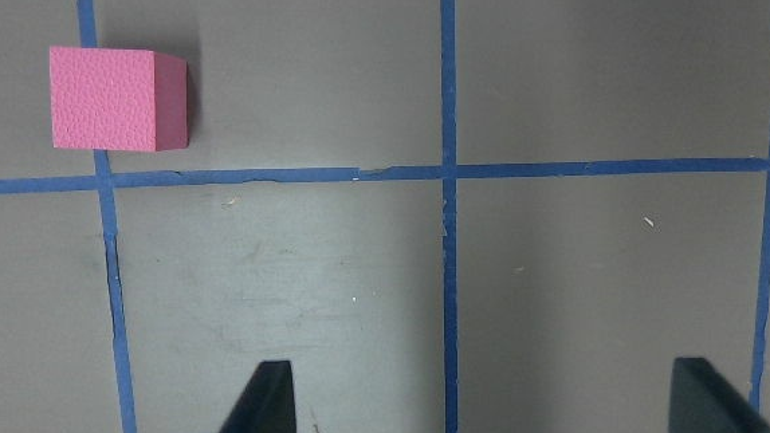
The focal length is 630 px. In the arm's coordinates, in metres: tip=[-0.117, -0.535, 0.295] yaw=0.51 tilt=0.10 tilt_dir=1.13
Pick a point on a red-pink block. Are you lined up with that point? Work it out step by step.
Red-pink block: pixel (117, 101)
Going straight down, the gripper lands at: (428, 214)
Error right in the image ≈ -0.186 m
Error up in the image ≈ 0.080 m
Image right, in the arm's axes = (cos(yaw), sin(yaw)) = (cos(0.51), sin(0.51)) = (0.873, 0.488)
Image up, in the arm's axes = (-sin(yaw), cos(yaw)) = (-0.488, 0.873)
Move = error right × image right + error up × image up = -0.186 × (0.873, 0.488) + 0.080 × (-0.488, 0.873) = (-0.201, -0.021) m
New position = tip + move = (-0.117, -0.535) + (-0.201, -0.021) = (-0.318, -0.556) m
Distance to move = √((-0.201)² + (-0.021)²) = 0.202 m
Lined up (within 0.02 m)? 0.202 ≥ 0.02, so no
